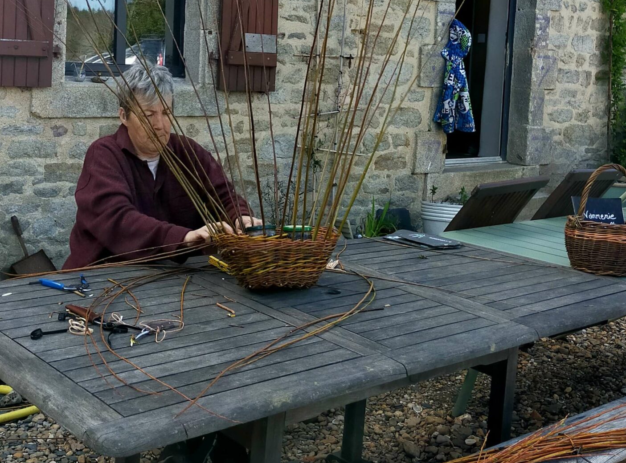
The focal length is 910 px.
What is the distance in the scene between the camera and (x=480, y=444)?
3404 mm

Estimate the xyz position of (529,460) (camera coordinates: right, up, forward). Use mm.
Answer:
(509, -539, 2148)

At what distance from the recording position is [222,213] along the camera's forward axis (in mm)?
2645

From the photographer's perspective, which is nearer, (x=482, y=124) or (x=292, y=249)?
(x=292, y=249)

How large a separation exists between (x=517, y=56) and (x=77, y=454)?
18.5ft

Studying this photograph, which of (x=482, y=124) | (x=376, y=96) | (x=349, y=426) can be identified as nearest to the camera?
(x=349, y=426)

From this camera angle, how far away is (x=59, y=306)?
2.37m

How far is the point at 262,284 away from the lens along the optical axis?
8.45 ft

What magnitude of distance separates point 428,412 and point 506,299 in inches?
47.1

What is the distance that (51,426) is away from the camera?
343cm

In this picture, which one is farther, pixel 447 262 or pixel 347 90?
pixel 347 90

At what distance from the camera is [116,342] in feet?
6.97

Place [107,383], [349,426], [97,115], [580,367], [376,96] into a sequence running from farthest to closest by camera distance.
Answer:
[376,96]
[97,115]
[580,367]
[349,426]
[107,383]

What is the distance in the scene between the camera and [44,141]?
505cm

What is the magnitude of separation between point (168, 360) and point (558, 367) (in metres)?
2.79

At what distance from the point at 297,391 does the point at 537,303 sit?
3.36 feet

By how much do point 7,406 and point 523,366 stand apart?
2.31 m

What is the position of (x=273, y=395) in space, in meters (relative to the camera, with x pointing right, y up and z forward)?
(-0.08, -0.33, 1.85)

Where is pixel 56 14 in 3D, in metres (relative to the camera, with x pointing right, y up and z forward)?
(-1.41, 1.20, 5.03)

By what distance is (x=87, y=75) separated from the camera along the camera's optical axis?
532cm

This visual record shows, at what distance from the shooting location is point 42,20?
4.88 meters

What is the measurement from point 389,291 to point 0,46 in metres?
2.96

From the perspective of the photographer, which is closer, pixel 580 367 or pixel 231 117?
pixel 580 367
